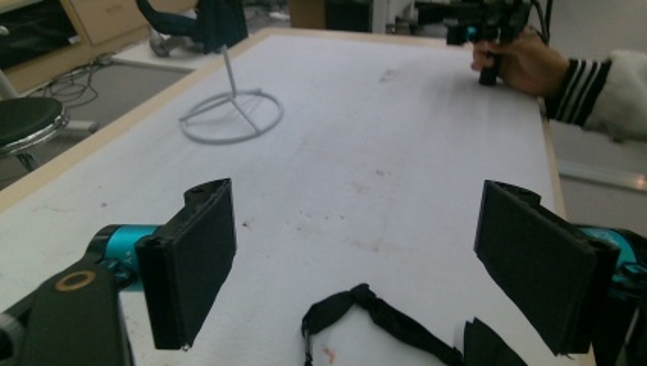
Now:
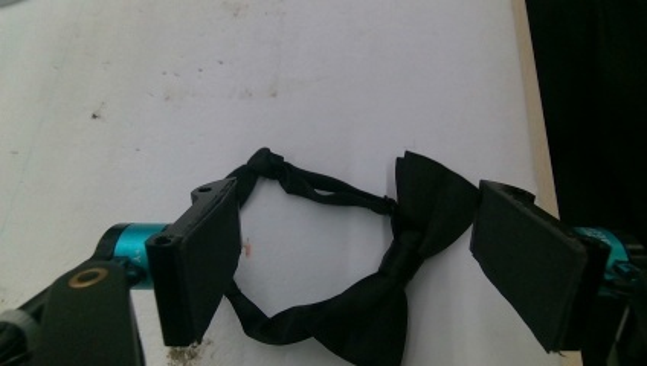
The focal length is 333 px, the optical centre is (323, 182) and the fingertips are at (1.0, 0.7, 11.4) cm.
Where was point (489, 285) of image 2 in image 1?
out of view
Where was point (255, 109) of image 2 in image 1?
[360, 255]
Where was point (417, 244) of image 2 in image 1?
out of view
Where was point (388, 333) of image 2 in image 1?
out of view
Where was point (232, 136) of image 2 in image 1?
[340, 268]
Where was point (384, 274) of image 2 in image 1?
out of view
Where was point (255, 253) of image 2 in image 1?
[337, 362]
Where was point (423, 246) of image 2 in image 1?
out of view
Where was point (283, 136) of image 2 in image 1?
[377, 281]
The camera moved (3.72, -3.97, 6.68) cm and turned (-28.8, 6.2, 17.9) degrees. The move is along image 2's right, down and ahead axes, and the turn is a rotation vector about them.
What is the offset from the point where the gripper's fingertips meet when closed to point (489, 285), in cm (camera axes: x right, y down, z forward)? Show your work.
Same point in image 1: out of view, so can't triangulate
Depth ~ 15.1 cm
Right of the camera = (x - centre x) * depth / focal length = (489 - 323) * 15.1 / 333 = 7.5 cm
Down from the camera = (y - centre y) * depth / focal length = (285 - 182) * 15.1 / 333 = 4.7 cm
Offset = (right, down, depth) - fingertips = (7.5, 4.7, 15.1) - (1.0, 0.7, 11.4) = (6.5, 4.0, 3.7) cm
Between the fingers? no
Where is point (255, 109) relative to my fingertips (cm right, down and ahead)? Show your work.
Same point in image 1: (360, 255)
Lens distortion: small
With the camera's turn undone = (360, 255) rotated by (28.8, -6.2, -17.9) degrees = (318, 77)
Parallax in x = 318 - 255 = 63 px
Pixels from centre = 318 - 323 = -5 px
Depth = (focal length * move right - pixels from centre * move ahead) / parallax = (333 * 3.72 - (-5) * 6.68) / 63 = (1238.76 - (-33.4)) / 63 = 1272.16 / 63 = 20.2 cm
Right of the camera = (x - centre x) * depth / focal length = (255 - 323) * 20.2 / 333 = -4.1 cm
Down from the camera = (y - centre y) * depth / focal length = (109 - 182) * 20.2 / 333 = -4.4 cm
Offset = (right, down, depth) - fingertips = (-4.1, -4.4, 20.2) - (1.0, 0.7, 11.4) = (-5.1, -5.1, 8.8) cm
Between the fingers? no
